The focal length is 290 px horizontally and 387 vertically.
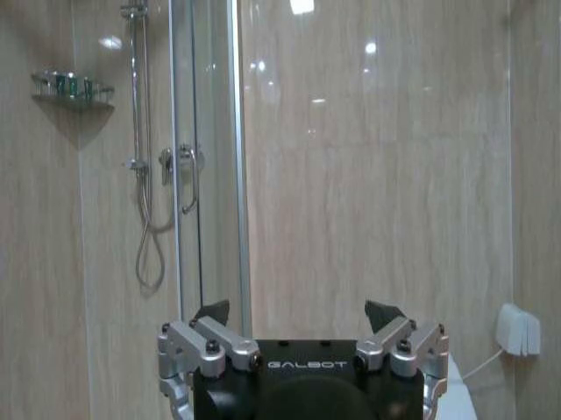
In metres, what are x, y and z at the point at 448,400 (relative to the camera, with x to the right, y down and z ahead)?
(0.462, 0.394, 0.795)

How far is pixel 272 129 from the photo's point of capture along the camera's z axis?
1252mm

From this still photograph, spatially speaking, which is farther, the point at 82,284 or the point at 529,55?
the point at 82,284

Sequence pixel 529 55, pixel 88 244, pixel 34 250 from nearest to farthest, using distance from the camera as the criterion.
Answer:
pixel 529 55
pixel 34 250
pixel 88 244

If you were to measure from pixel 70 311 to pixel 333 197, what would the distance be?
1295 millimetres

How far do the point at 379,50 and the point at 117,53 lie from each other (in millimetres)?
1218

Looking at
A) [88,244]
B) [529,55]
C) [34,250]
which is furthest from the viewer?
[88,244]

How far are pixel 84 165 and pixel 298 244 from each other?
110.4 cm

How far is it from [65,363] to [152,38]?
121.1cm

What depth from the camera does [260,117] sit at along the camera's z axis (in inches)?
49.58

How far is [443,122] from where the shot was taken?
1.14 m

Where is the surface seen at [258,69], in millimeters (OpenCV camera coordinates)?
(-114, -479, 1258)

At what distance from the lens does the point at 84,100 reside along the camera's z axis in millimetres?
1322

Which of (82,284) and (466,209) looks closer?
(466,209)

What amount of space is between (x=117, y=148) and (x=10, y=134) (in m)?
0.38

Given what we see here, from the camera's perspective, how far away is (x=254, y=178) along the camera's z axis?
1268mm

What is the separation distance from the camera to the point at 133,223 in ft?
4.48

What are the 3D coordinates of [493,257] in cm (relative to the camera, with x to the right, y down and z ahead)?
(81.7, 12.9, 110.8)

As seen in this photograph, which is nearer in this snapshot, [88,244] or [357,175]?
[357,175]

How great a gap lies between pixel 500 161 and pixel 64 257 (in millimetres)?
1910

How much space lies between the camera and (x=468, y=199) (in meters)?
1.12

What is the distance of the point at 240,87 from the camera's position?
1243mm

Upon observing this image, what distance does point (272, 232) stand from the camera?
1.26m
